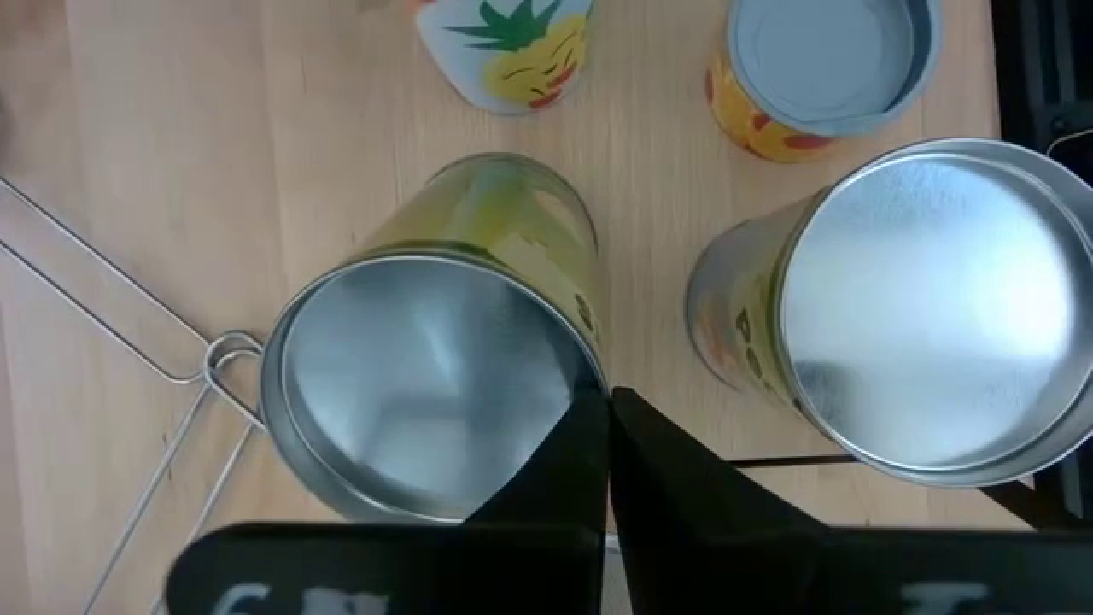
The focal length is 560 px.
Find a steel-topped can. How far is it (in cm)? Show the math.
Position in the image: (923, 308)
Edge pixels: (889, 152), (889, 474)
Span in pixels = 474 - 152 = 322 px
True span ~ 6.2 cm
Distance = focal length * true span / span in pixels = 560 * 6.2 / 322 = 10.8 cm
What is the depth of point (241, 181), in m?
0.258
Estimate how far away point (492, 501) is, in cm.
6.4
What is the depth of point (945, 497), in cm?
24.7
